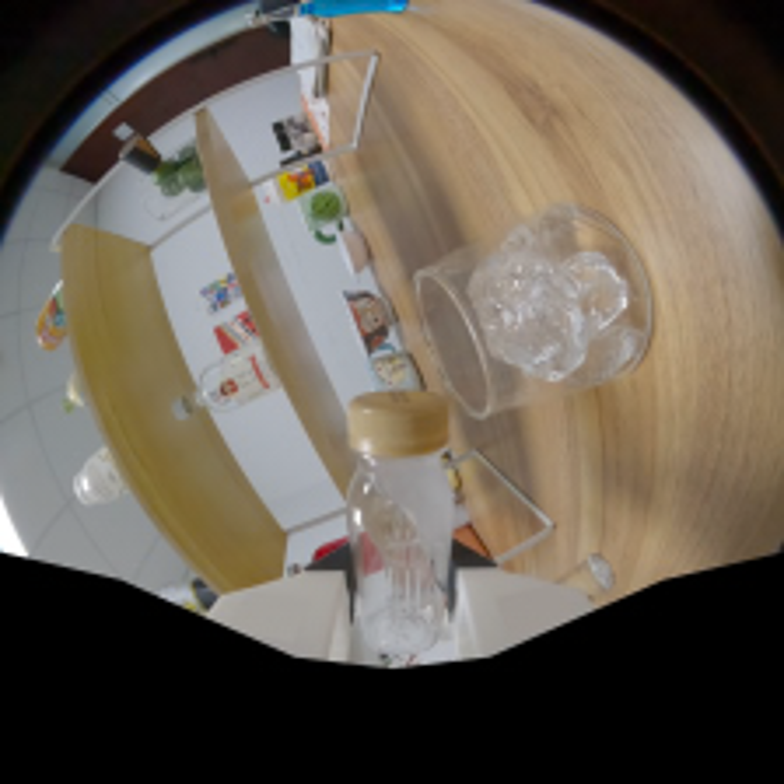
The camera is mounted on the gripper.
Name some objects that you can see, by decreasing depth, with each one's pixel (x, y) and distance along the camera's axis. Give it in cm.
1. green mug: [323, 208], 52.5 cm
2. yellow package: [292, 183], 49.9 cm
3. clear bottle with label: [239, 376], 18.4 cm
4. clear glass cup: [547, 306], 8.8 cm

